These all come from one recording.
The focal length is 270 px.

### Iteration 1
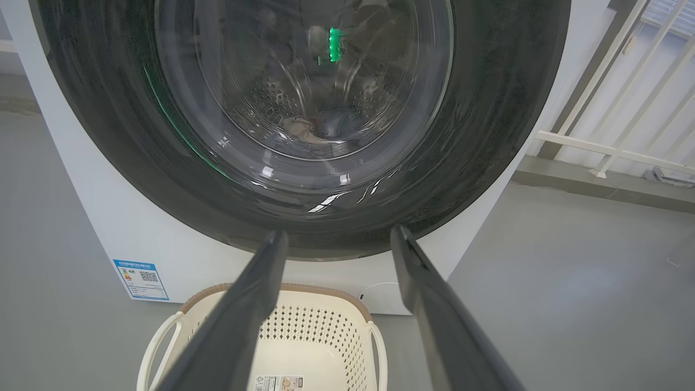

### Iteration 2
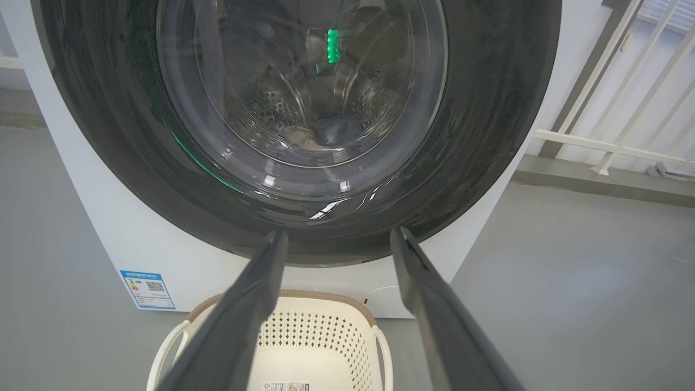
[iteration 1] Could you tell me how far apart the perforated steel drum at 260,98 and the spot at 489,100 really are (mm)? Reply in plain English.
The distance is about 244 mm.
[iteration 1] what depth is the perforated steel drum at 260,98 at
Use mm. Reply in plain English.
About 304 mm from the camera.
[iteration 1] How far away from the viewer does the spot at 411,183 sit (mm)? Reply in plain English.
Depth: 310 mm.
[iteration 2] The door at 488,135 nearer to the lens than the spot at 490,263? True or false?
True.
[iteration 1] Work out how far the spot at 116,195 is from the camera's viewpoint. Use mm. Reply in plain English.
Somewhere near 309 mm.
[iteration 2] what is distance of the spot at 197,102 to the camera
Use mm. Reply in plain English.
Close to 286 mm.
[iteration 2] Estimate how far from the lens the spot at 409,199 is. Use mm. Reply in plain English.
The depth is 318 mm.
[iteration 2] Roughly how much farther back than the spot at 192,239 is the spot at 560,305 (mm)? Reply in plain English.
Around 256 mm, I think.
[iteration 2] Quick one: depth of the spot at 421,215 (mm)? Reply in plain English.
Approximately 325 mm.
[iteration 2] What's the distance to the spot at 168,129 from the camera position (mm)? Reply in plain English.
267 mm from the camera.
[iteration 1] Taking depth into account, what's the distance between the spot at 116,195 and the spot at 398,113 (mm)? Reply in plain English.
~351 mm
